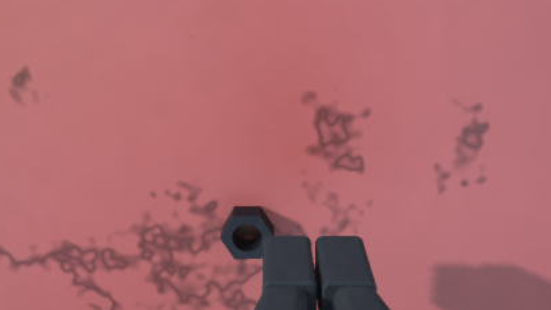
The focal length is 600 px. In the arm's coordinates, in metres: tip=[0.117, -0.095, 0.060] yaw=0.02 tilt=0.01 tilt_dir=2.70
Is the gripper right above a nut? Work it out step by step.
Nut: pixel (243, 244)
Where the gripper would land: (306, 208)
Gap right in the picture: about -0.018 m
Gap up in the picture: about -0.009 m
Picture right, in the arm's axes = (cos(yaw), sin(yaw)) = (cos(0.02), sin(0.02)) = (1.000, 0.020)
Picture up, in the arm's axes = (-sin(yaw), cos(yaw)) = (-0.020, 1.000)
Move = gap right * picture right + gap up * picture up = -0.018 * (1.000, 0.020) + (-0.009) * (-0.020, 1.000) = (-0.018, -0.009) m
New position = tip + move = (0.117, -0.095) + (-0.018, -0.009) = (0.099, -0.104) m
Length of the move = sqrt((-0.018)^2 + (-0.009)^2) = 0.02012 m
Lined up (within 0.02 m)? 0.02012 >= 0.02, so no
